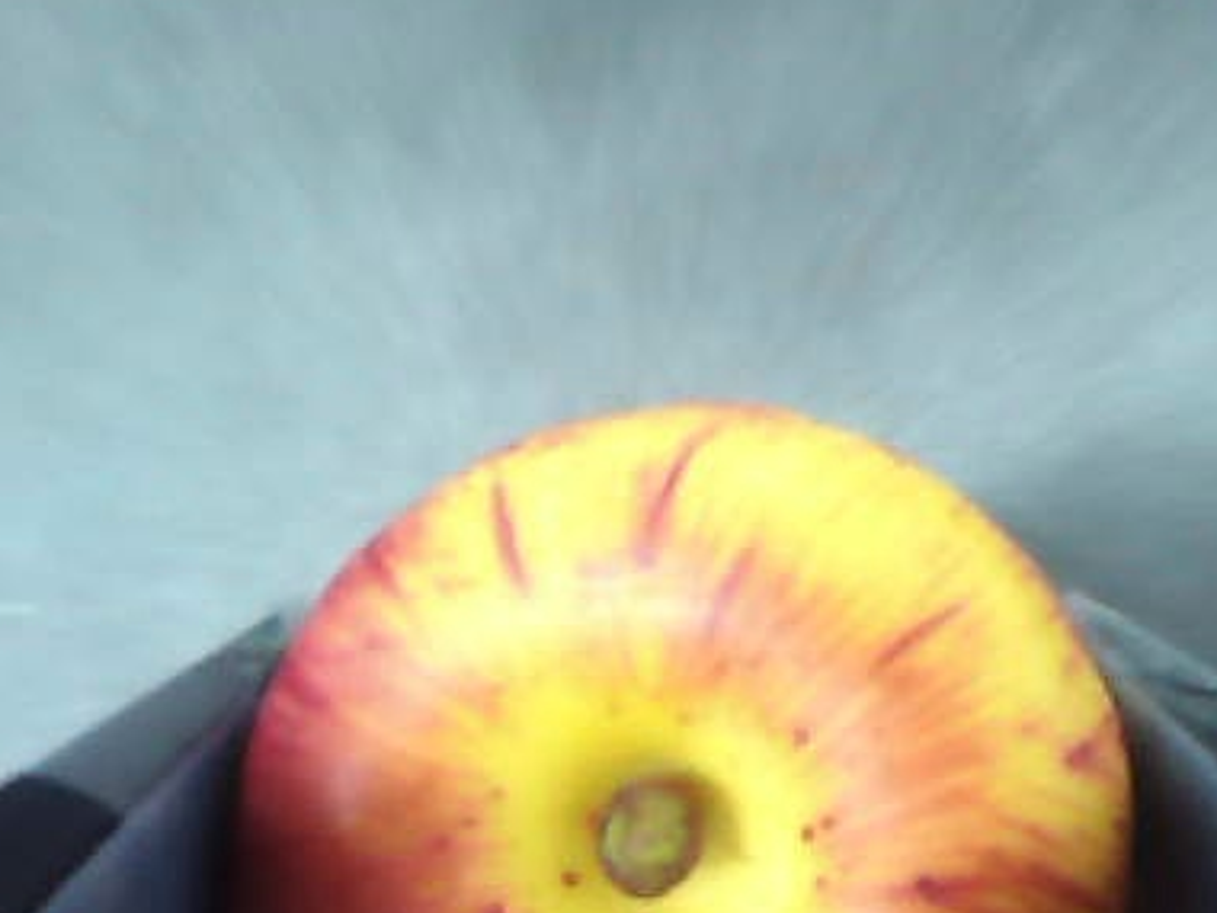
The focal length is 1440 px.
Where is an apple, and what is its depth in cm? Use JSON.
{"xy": [696, 712], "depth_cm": 9.3}
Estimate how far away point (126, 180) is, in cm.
25.4
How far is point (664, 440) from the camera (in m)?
0.106
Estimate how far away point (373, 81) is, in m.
0.255
